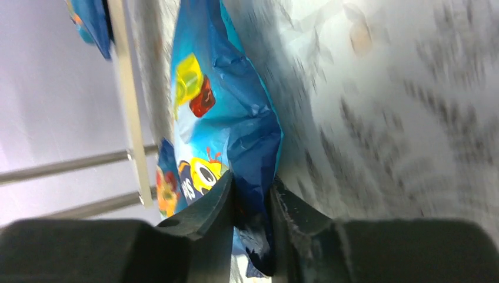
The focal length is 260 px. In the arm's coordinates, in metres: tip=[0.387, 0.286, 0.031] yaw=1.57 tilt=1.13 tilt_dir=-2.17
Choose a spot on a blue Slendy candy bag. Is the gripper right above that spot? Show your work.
Blue Slendy candy bag: pixel (228, 135)
Where the gripper would land: (285, 166)
Error right in the picture ~ -0.007 m
Error up in the picture ~ 0.025 m
Picture right, in the arm's axes = (cos(yaw), sin(yaw)) = (cos(1.57), sin(1.57)) = (0.001, 1.000)
Picture up, in the arm's axes = (-sin(yaw), cos(yaw)) = (-1.000, 0.001)
Move = error right * picture right + error up * picture up = -0.007 * (0.001, 1.000) + 0.025 * (-1.000, 0.001) = (-0.025, -0.007) m
Target = tip + move = (0.387, 0.286) + (-0.025, -0.007) = (0.362, 0.279) m
Distance to move = sqrt((-0.025)**2 + (-0.007)**2) = 0.026 m
Lined up (within 0.02 m)? 0.026 >= 0.02, so no
